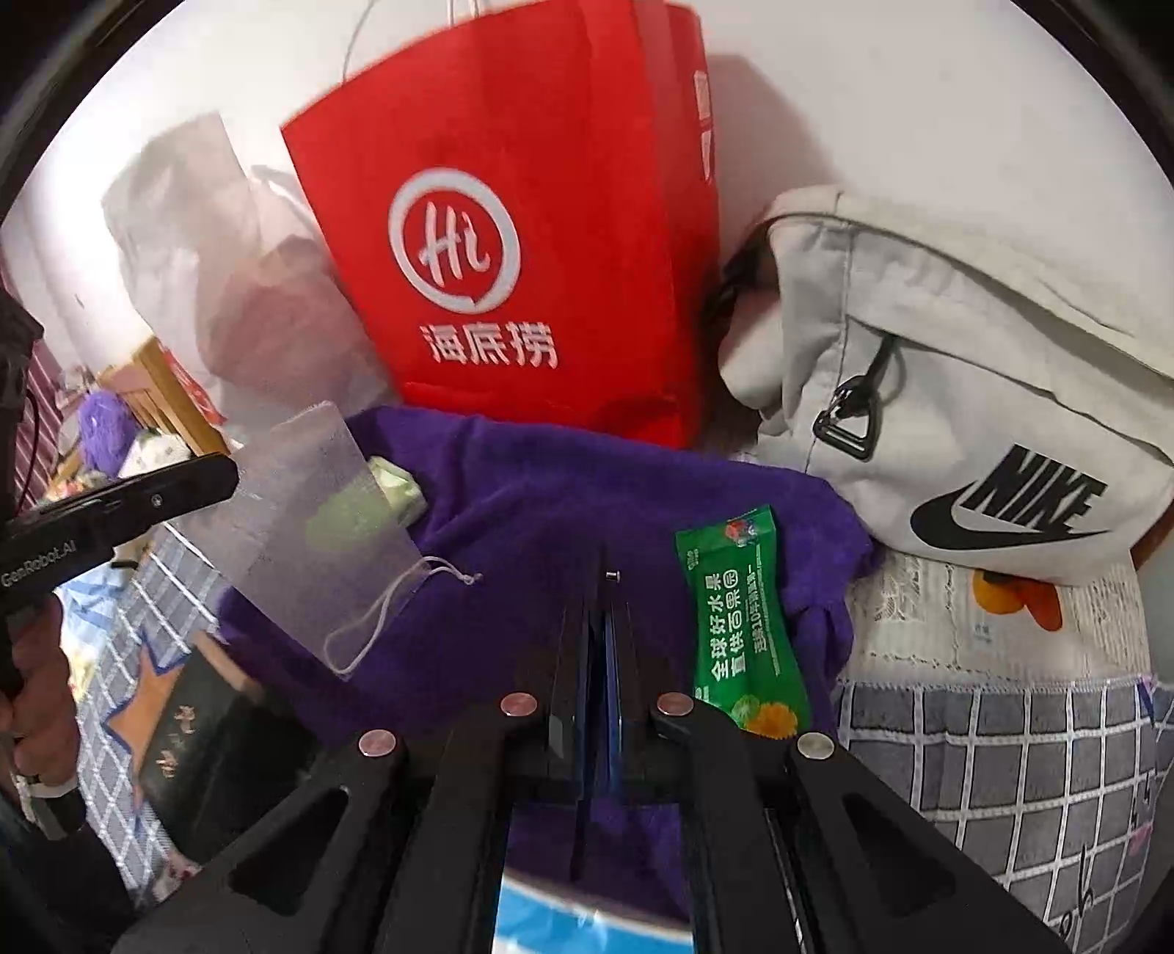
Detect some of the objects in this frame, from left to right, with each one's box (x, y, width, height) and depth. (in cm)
1. purple towel: [220, 408, 653, 509], 27.2 cm
2. red paper bag: [283, 0, 433, 446], 17.4 cm
3. green snack packet: [676, 506, 134, 232], 17.6 cm

